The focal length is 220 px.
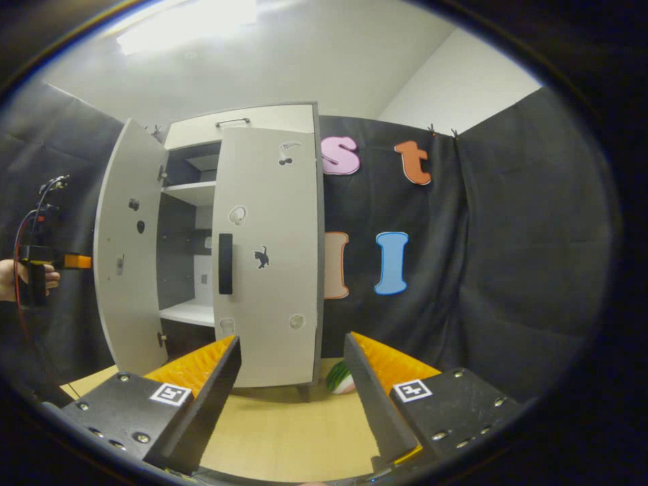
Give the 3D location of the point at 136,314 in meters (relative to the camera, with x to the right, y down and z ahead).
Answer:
(-0.433, 0.192, 0.335)

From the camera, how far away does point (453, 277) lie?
2.640 ft

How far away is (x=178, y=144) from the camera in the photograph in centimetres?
42.8

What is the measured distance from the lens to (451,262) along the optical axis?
2.674 ft

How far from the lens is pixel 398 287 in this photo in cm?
76.9

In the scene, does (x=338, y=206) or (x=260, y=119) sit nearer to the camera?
(x=260, y=119)

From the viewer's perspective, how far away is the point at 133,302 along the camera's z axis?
334 mm

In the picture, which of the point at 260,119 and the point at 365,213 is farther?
the point at 365,213

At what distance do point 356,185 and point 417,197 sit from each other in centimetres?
27.2

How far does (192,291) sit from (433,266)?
2.963 feet

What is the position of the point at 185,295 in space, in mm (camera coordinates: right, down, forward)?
(-444, 198, 578)

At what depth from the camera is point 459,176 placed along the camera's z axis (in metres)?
0.823

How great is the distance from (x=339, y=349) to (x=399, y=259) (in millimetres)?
431

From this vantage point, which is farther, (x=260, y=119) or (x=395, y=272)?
(x=395, y=272)

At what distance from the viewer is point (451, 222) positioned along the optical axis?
79.4cm

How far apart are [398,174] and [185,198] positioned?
0.767 metres

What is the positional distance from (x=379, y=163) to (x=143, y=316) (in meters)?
0.946

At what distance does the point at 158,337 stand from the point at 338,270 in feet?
1.902

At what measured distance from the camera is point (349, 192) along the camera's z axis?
0.727 m

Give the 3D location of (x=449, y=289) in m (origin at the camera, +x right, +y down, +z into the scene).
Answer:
(0.555, 0.220, 0.804)

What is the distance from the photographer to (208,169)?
625 millimetres
